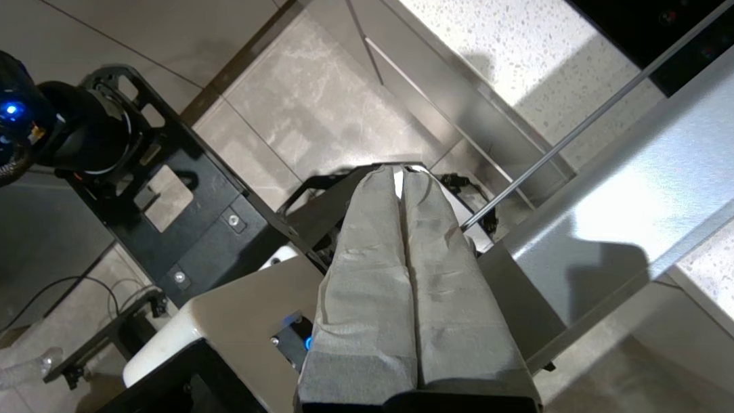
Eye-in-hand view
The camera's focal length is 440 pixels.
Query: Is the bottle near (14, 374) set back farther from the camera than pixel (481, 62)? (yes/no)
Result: Yes.
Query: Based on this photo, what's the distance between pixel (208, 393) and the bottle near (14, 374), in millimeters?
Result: About 1760 millimeters.
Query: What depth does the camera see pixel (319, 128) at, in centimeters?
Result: About 129.3 centimeters.
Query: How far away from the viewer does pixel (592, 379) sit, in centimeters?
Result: Roughly 113.6 centimeters from the viewpoint.
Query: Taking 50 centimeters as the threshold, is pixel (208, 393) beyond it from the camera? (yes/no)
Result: No.
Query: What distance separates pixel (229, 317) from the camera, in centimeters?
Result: The camera is 25.1 centimeters from pixel (229, 317).
